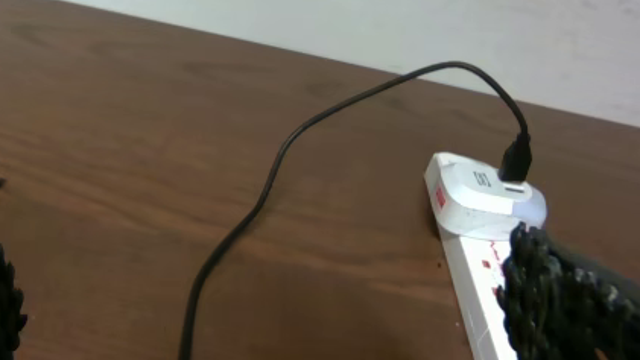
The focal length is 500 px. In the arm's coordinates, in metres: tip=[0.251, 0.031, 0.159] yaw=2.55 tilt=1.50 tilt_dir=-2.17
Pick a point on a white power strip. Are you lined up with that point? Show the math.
White power strip: at (475, 255)
Going straight down, the gripper lands: below the picture
Error right in the picture ≈ 0.169 m
Error up in the picture ≈ 0.172 m
Picture right, in the arm's axes = (cos(yaw), sin(yaw)) = (cos(2.55), sin(2.55)) = (-0.830, 0.558)
Picture up, in the arm's axes = (-sin(yaw), cos(yaw)) = (-0.558, -0.830)
Move = error right * picture right + error up * picture up = 0.169 * (-0.830, 0.558) + 0.172 * (-0.558, -0.830) = (-0.236, -0.048) m
Target = tip + move = (0.251, 0.031) + (-0.236, -0.048) = (0.015, -0.017) m
Distance to move = sqrt((-0.236)^2 + (-0.048)^2) = 0.241 m
Lined up (within 0.02 m)? 0.241 >= 0.02, so no
